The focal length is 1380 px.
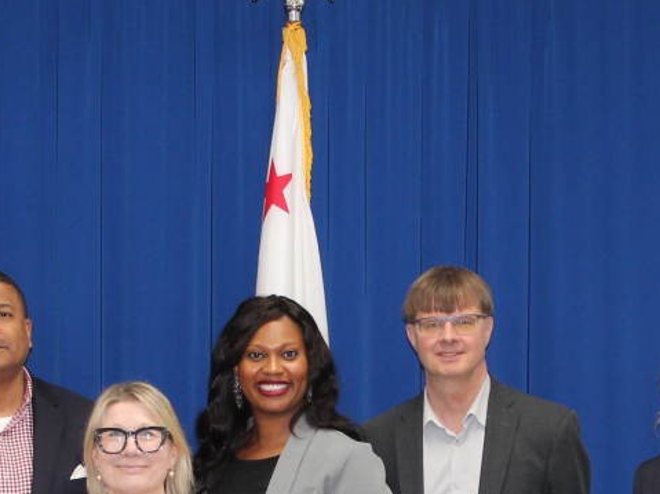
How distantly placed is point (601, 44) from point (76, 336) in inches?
73.5

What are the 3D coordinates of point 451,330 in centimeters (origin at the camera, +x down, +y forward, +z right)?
(20, 321, 28)

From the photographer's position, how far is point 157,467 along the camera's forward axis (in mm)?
2754

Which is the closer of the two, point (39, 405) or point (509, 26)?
point (39, 405)

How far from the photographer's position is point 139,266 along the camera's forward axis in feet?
13.6

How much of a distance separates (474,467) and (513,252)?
123cm

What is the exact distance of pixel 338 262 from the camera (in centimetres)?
423

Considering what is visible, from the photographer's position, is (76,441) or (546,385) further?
(546,385)

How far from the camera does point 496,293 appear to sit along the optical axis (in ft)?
14.1

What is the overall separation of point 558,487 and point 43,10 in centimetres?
210

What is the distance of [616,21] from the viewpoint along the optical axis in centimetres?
446

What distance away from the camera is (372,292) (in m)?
4.23

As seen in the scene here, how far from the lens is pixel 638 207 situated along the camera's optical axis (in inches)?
174

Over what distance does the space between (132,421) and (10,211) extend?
58.7 inches

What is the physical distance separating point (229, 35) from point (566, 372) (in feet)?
4.80

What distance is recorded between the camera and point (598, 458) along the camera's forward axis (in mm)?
4288

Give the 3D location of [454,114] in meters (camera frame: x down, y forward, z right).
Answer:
(-0.40, 4.35, 0.38)

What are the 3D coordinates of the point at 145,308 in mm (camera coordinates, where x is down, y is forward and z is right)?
(186, 4111, -555)

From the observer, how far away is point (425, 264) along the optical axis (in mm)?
4293

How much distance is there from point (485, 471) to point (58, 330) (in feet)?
4.86

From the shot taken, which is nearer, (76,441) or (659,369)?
(76,441)
